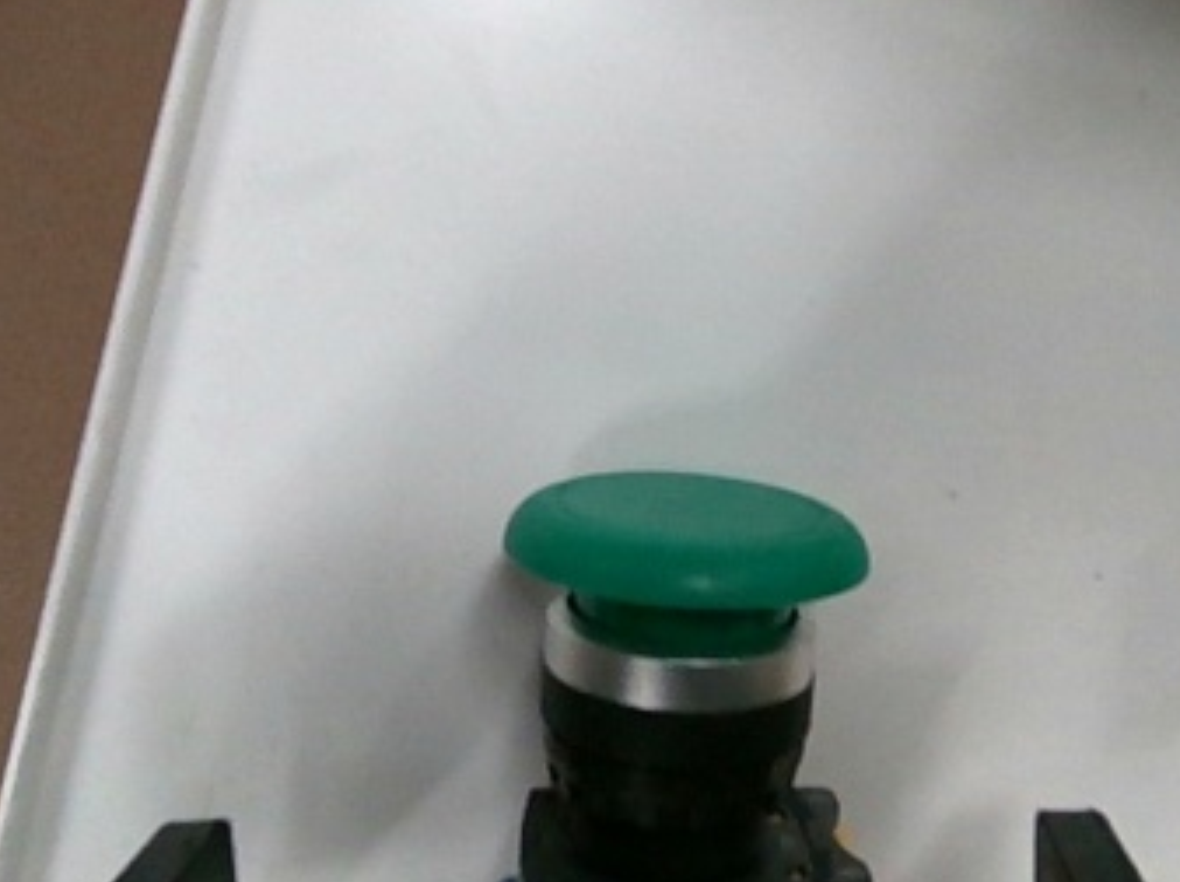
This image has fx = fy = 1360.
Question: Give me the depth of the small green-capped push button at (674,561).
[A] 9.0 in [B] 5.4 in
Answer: B

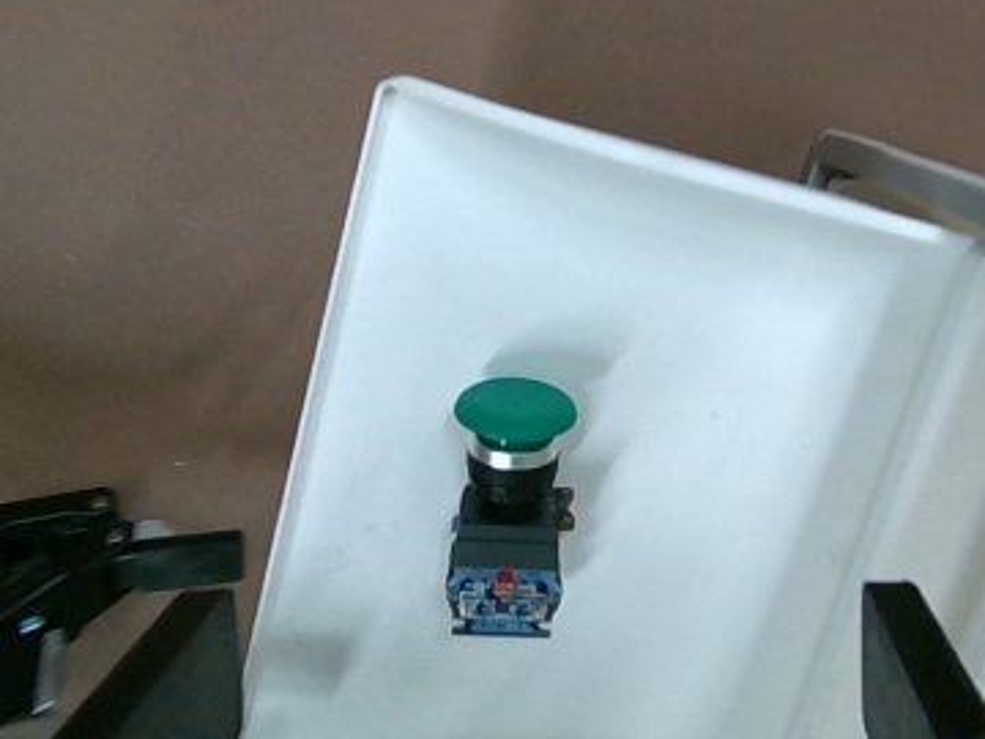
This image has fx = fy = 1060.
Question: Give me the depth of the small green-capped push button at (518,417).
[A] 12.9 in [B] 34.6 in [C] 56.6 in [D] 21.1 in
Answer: A

